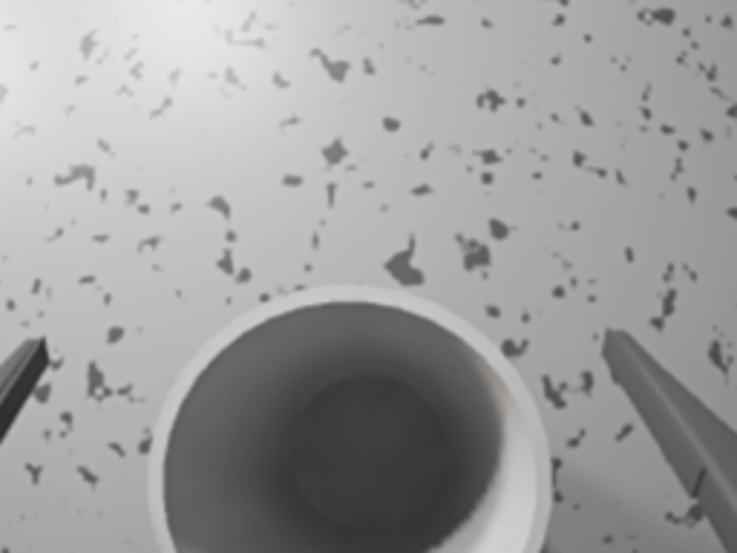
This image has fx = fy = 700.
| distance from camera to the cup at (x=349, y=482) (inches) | 8.2 |
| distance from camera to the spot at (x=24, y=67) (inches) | 9.6 |
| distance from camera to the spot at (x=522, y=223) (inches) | 8.8 |
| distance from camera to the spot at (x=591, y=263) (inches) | 8.7 |
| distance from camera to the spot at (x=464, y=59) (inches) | 9.2 |
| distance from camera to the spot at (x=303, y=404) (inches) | 8.2 |
